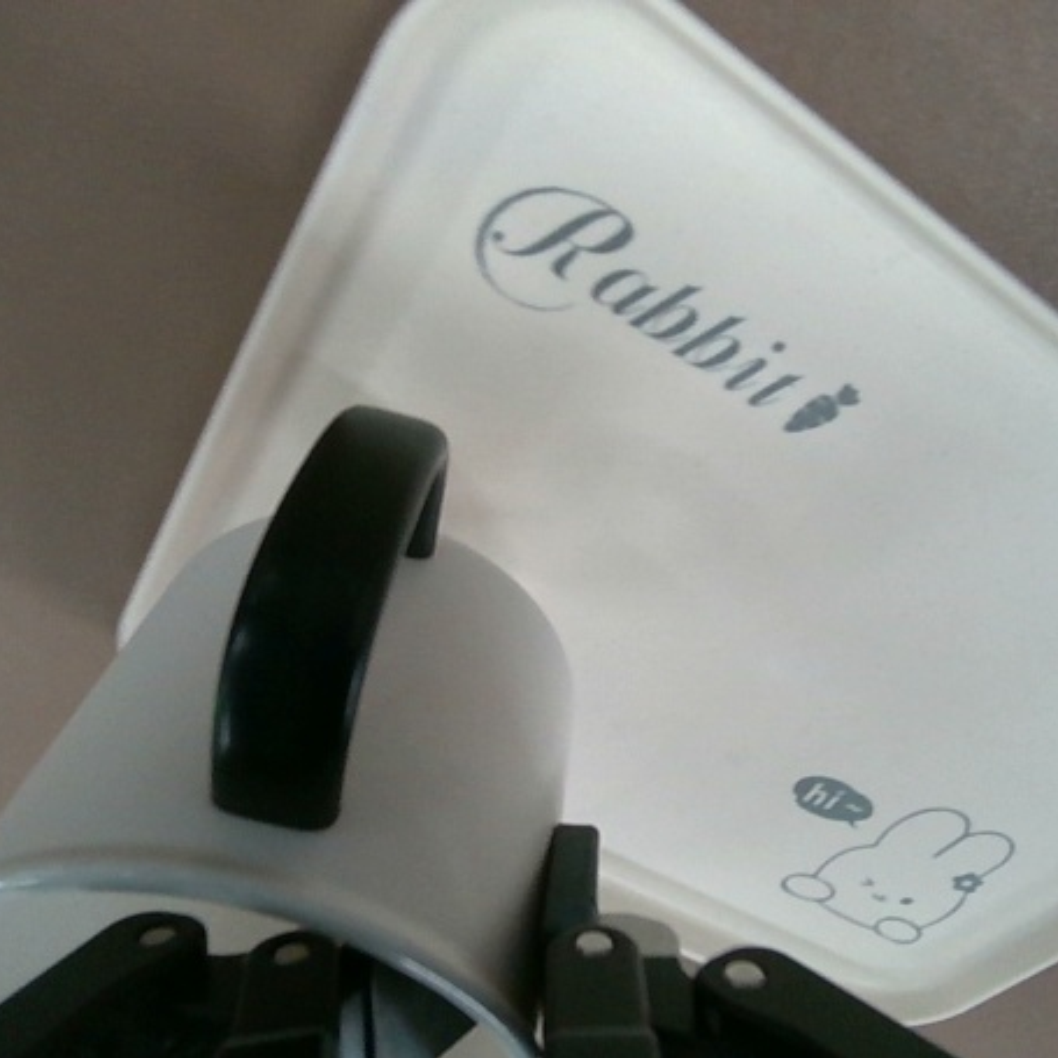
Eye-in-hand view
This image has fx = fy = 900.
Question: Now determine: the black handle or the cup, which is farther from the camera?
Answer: cup

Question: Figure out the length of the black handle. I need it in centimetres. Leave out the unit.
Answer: 5.7

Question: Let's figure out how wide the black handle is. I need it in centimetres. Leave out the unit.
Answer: 1.6

